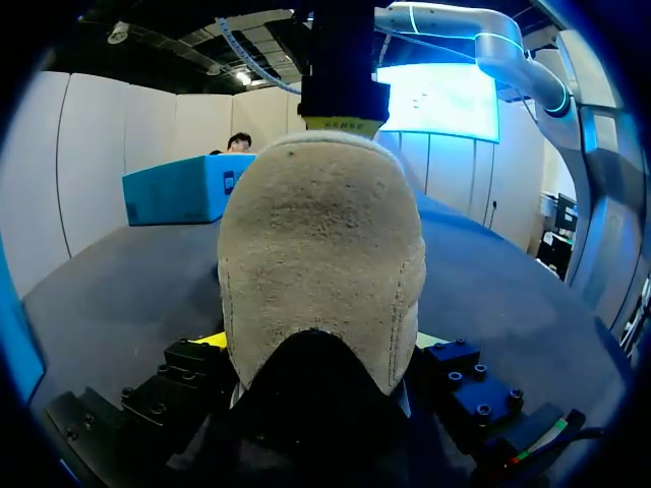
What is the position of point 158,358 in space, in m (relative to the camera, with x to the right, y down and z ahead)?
(-0.117, 0.078, 0.104)

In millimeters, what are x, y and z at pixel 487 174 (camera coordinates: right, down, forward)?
(1776, -809, 1723)

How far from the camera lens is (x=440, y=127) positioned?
127.8 cm

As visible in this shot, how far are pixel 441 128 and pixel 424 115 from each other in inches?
7.11

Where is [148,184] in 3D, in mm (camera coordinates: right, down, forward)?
(-408, -150, 359)

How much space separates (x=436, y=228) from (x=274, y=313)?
0.418 metres

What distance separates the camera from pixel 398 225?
0.070 meters

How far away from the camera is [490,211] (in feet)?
6.073

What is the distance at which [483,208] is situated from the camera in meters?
1.878

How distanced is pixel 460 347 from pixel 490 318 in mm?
117

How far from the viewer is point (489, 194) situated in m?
1.792

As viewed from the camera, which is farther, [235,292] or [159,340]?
[159,340]

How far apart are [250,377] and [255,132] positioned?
283.1 centimetres

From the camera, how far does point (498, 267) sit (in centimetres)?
23.7

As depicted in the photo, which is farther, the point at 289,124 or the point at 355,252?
the point at 289,124

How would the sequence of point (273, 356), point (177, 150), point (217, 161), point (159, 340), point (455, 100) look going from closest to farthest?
point (273, 356)
point (159, 340)
point (217, 161)
point (455, 100)
point (177, 150)

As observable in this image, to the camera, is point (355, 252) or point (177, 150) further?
point (177, 150)

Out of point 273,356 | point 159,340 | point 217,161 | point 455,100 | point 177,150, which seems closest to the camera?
point 273,356

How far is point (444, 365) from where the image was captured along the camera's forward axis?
2.66 inches

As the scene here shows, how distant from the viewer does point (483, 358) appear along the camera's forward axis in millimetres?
109

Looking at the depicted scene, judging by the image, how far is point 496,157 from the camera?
5.269ft

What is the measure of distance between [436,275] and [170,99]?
287.4 centimetres

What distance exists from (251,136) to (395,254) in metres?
2.844
